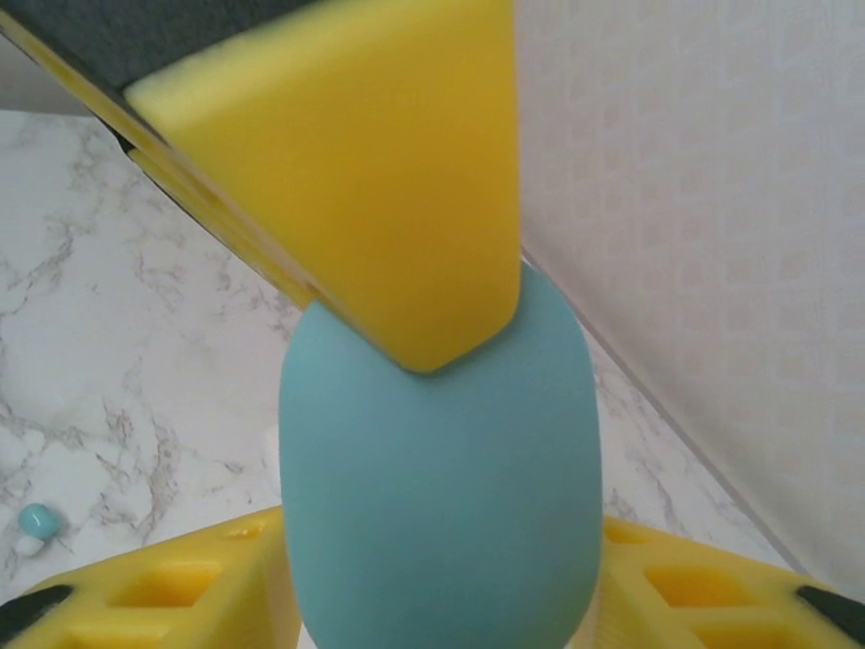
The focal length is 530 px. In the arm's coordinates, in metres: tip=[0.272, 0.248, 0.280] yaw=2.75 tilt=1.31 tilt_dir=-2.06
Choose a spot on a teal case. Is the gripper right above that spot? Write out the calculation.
Teal case: at (442, 492)
Spot straight below the gripper: (440, 525)
Gap right in the picture ≈ -0.011 m
Gap up in the picture ≈ -0.011 m, after correcting for the viewing angle (in raw pixels, the point is above the landing spot)
Picture right, in the arm's axes = (cos(yaw), sin(yaw)) = (cos(2.75), sin(2.75)) = (-0.924, 0.382)
Picture up, in the arm's axes = (-sin(yaw), cos(yaw)) = (-0.382, -0.924)
Move = gap right * picture right + gap up * picture up = -0.011 * (-0.924, 0.382) + (-0.011) * (-0.382, -0.924) = (0.014, 0.006) m
Target = tip + move = (0.272, 0.248) + (0.014, 0.006) = (0.286, 0.254) m
Length of the move = sqrt(0.014^2 + 0.006^2) = 0.015 m
Lined up (within 0.02 m)? 0.015 < 0.02, so yes
